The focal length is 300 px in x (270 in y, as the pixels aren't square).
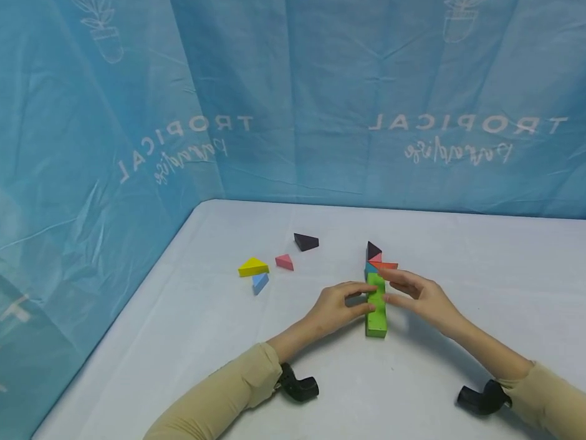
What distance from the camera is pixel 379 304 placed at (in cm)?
50.1

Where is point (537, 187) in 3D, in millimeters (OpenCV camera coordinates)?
(556, -82, 660)

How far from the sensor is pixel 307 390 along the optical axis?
0.414m

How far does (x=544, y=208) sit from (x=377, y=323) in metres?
0.559

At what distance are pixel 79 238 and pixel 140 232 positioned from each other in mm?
163

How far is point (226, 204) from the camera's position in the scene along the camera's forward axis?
80.3cm

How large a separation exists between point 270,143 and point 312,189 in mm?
167

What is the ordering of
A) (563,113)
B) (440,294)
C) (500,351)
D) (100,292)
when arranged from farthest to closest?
(563,113)
(100,292)
(440,294)
(500,351)

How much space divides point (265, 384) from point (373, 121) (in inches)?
22.39

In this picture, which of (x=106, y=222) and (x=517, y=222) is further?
(x=517, y=222)

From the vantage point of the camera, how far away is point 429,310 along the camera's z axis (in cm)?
41.4

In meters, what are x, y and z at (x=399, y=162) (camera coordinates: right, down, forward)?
(0.247, -0.150, 0.688)

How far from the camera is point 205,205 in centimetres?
80.1

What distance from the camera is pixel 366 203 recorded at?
0.770 m

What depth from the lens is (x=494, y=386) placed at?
0.383 meters

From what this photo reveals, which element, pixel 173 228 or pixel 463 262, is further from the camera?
pixel 173 228

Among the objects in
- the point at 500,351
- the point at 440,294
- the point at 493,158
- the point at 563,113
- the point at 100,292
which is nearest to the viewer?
the point at 500,351

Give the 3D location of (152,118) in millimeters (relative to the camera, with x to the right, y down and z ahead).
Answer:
(-267, -215, 588)

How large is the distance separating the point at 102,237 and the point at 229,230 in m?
0.273

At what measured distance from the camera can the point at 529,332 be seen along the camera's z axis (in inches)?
17.90

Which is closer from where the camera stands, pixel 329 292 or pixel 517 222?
pixel 329 292

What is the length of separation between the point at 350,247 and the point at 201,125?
43.7 centimetres

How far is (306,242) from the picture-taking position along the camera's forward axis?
0.649 metres
